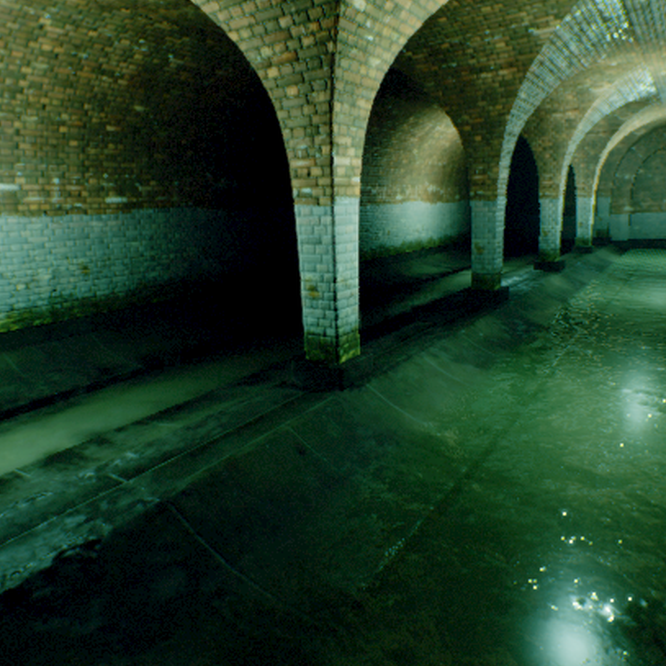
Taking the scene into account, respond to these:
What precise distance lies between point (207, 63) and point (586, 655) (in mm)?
8709

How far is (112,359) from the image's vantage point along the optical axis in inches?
307

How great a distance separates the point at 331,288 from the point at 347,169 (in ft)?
3.84

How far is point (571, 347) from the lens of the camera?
26.0 ft

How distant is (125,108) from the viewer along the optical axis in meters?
7.95

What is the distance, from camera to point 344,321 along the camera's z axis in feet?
17.4

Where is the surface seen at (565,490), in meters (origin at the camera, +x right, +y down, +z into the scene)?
(1.84, 1.23, 4.23)

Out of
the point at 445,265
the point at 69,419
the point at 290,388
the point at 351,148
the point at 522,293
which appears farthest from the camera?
the point at 445,265

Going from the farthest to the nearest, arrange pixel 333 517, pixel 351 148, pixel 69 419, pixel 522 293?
1. pixel 522 293
2. pixel 69 419
3. pixel 351 148
4. pixel 333 517

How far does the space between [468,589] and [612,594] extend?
820 millimetres

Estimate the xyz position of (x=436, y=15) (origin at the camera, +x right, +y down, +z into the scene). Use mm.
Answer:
(1430, -4426, 7010)

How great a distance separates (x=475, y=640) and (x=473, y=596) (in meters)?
0.32

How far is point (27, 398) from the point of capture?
21.0 ft

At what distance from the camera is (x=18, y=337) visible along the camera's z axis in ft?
24.3

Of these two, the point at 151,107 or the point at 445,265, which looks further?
the point at 445,265

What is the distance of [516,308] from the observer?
30.5ft

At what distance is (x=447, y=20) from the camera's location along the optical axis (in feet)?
23.3

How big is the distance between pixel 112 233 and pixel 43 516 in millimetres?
6174

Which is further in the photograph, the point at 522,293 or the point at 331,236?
the point at 522,293

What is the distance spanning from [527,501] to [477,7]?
624 centimetres

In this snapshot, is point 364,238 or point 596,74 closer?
point 596,74

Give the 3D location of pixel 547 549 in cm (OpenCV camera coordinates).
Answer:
(142, 141, 355)

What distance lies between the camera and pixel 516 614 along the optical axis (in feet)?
9.90
